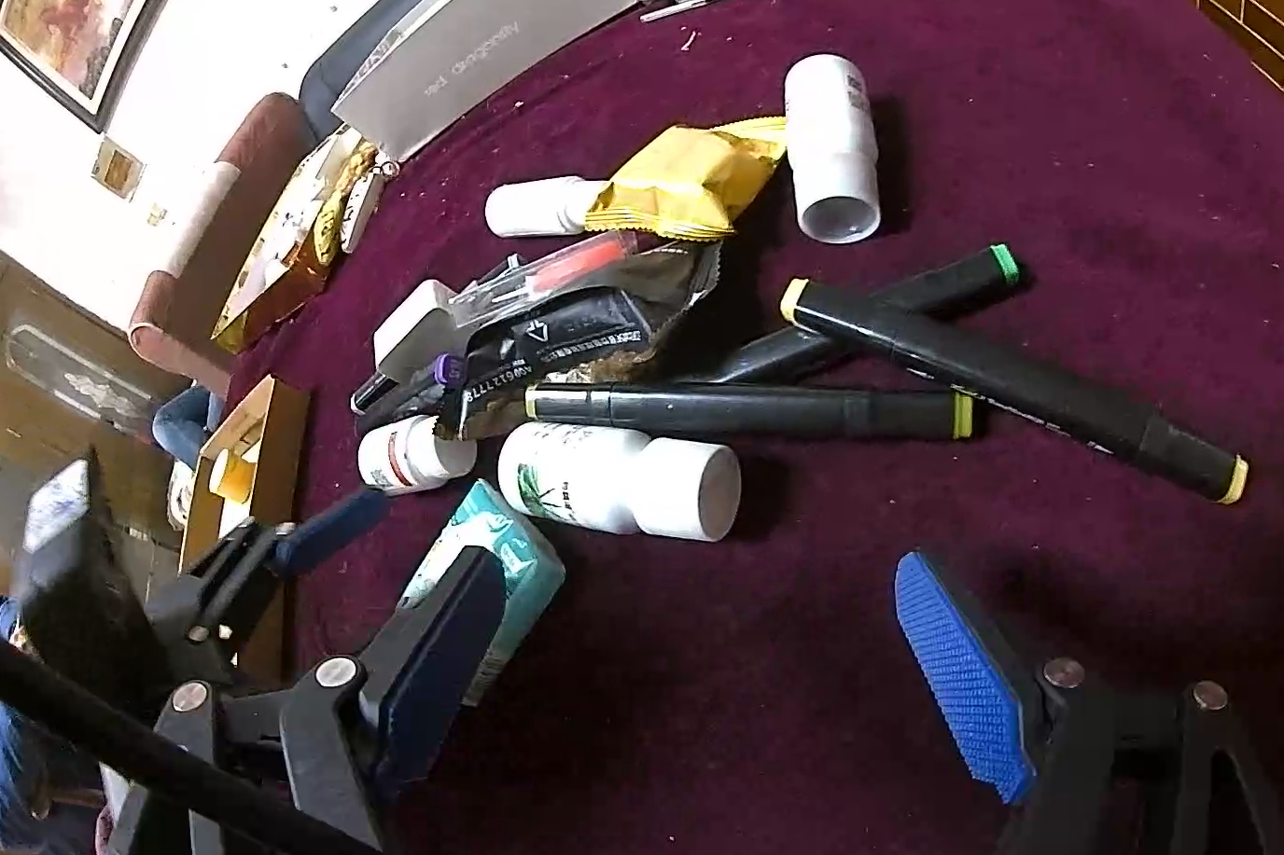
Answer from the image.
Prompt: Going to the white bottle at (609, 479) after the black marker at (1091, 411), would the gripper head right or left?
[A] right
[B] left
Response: [B] left

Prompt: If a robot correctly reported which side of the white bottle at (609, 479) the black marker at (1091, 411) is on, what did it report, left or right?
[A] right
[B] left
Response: [A] right

